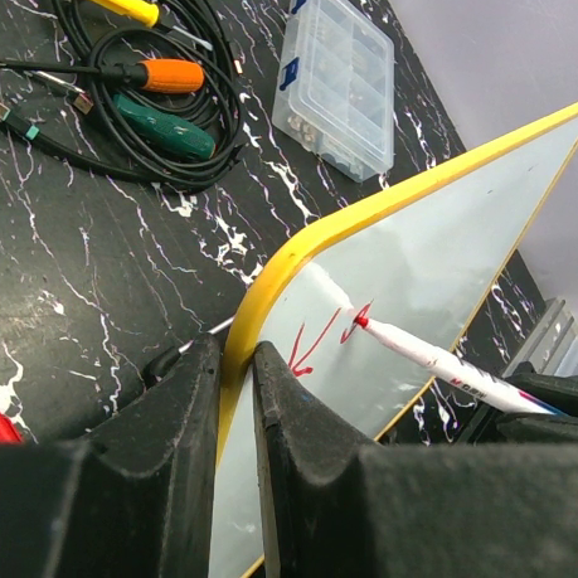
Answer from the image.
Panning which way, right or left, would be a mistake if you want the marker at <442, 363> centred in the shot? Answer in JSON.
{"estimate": "left"}
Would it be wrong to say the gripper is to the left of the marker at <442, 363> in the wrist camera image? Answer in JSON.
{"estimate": "no"}
